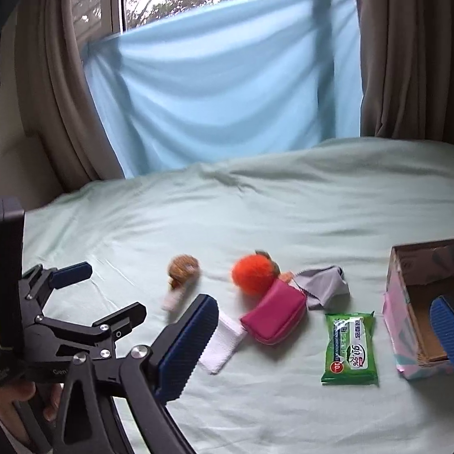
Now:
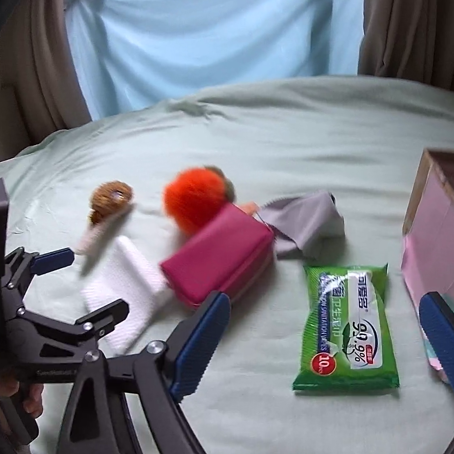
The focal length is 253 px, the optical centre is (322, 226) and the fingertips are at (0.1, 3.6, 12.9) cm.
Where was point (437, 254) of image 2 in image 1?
[397, 308]
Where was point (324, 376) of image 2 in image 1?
[337, 373]
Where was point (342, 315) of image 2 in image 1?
[346, 341]
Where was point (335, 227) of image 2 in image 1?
[343, 290]
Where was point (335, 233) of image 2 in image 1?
[343, 292]
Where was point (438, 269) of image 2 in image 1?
[397, 317]
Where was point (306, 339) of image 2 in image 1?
[327, 355]
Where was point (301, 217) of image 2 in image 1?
[322, 284]
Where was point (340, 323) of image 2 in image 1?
[345, 346]
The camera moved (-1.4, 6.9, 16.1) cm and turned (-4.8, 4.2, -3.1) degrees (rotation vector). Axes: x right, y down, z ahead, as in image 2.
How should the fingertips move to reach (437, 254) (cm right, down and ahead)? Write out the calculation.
Same point in image 1: (397, 308)
Lens distortion: large, but it has little effect on this depth
With the camera's turn undone = (397, 308) rotated by (4.8, -4.2, 3.1) degrees = (372, 287)
Parallax in x = 372 - 437 = -65 px
Pixels from centre = 372 - 322 = 50 px
Depth = (focal length * move right - pixels from centre * move ahead) / parallax = (253 * (-1.4) - 50 * 16.1) / (-65) = (-354.2 - 805) / (-65) = -1159.2 / (-65) = 17.8 cm
Right of the camera ~ 8.7 cm
Down from the camera ~ 2.1 cm
From the fingertips = (right, down, depth) - fingertips = (8.7, 2.1, 17.8) - (0.1, 3.6, 12.9) = (8.6, -1.5, 4.9) cm
Between the fingers? no
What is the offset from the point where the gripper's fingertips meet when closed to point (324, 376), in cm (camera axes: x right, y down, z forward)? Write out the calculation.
Same point in image 1: (337, 373)
Lens distortion: too large to triangulate
Depth by eye ~ 15.4 cm
Right of the camera ~ 0.1 cm
Down from the camera ~ 10.4 cm
From the fingertips = (right, down, depth) - fingertips = (0.1, 10.4, 15.4) - (0.1, 3.6, 12.9) = (0.0, 6.8, 2.5) cm
Between the fingers? no
